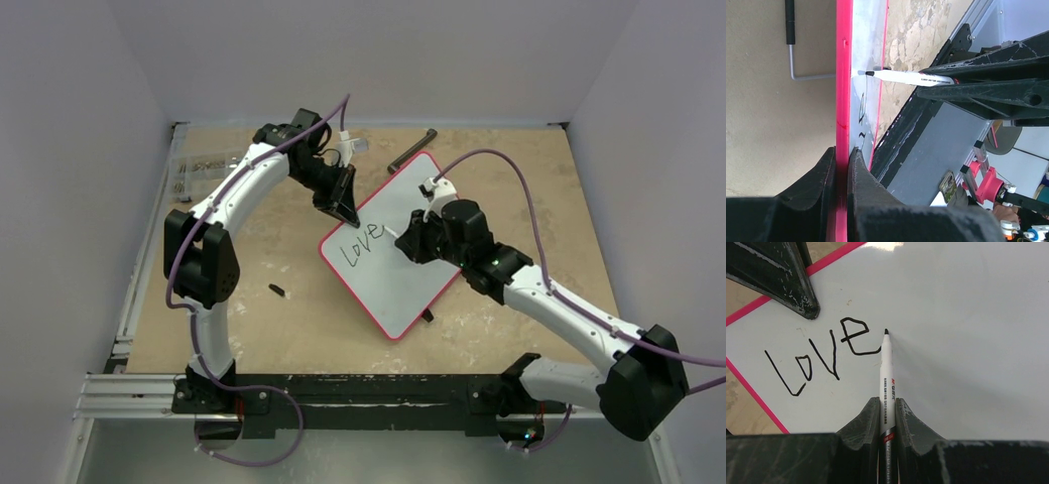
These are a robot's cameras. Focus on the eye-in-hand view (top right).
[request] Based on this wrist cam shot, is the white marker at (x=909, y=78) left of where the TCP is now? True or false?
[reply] False.
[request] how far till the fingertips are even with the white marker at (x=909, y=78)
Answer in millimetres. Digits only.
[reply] 58
